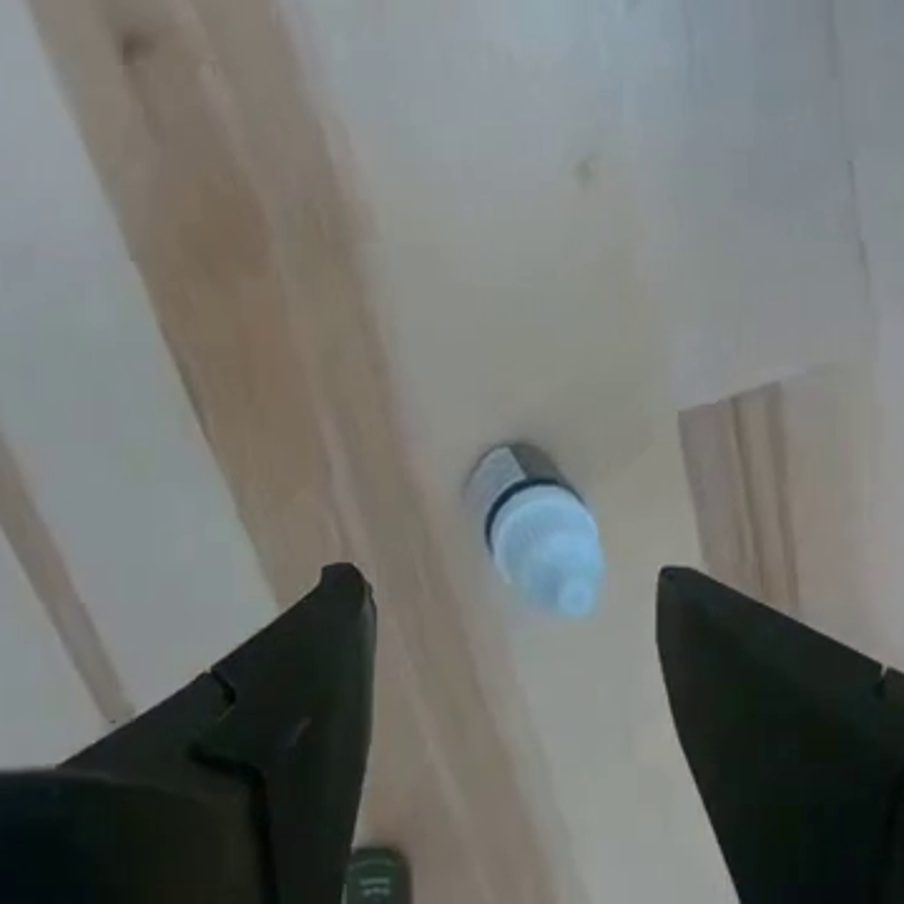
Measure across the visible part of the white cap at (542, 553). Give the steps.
Actual size ≈ 1.7 cm
Edges: (497, 562), (598, 543)
Apparent size = sqrt((598 - 497)^2 + (562 - 543)^2) = 103 px
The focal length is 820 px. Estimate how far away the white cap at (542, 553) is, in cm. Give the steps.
Depth = focal length * actual size / apparent size = 820 * 1.7 / 103 = 13.5 cm
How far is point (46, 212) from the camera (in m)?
0.144
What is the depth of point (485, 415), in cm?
16.4
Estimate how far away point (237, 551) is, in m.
0.168
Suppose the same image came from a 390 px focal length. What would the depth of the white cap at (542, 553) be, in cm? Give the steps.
Depth = focal length * actual size / apparent size = 390 * 1.7 / 103 = 6.4 cm
